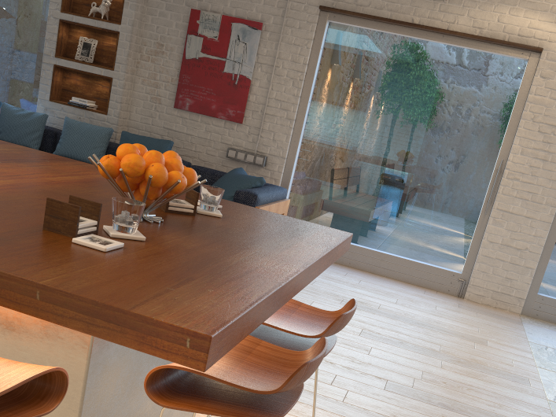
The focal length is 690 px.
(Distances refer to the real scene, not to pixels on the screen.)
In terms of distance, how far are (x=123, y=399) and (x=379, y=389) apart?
2.07 metres

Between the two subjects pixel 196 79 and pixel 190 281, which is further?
pixel 196 79

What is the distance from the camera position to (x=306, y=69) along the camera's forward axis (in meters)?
6.82

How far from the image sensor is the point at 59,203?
1.72 meters

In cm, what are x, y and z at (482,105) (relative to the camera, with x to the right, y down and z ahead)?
(186, -92, 652)

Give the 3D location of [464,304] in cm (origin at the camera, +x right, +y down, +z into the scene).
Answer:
(174, 89, 638)

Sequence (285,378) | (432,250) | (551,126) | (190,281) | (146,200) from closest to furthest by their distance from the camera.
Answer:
(190,281)
(285,378)
(146,200)
(551,126)
(432,250)

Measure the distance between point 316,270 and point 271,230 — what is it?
347mm

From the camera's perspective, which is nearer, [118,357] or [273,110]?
[118,357]

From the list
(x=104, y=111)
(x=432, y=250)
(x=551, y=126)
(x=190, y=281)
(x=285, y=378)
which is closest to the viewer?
(x=190, y=281)

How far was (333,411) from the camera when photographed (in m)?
3.27

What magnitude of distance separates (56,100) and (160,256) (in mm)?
6165

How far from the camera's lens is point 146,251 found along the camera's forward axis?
69.1 inches

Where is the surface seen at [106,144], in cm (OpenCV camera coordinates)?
(-168, -62, 684)

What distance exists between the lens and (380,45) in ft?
22.0

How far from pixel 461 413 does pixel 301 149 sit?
3.83m

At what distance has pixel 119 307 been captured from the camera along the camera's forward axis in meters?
1.28

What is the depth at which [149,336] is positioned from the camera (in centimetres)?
126

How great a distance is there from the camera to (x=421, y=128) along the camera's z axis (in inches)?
263

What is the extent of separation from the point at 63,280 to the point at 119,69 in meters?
6.06

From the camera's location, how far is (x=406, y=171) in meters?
6.73

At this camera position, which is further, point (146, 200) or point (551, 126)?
point (551, 126)

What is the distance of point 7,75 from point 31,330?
6718 millimetres
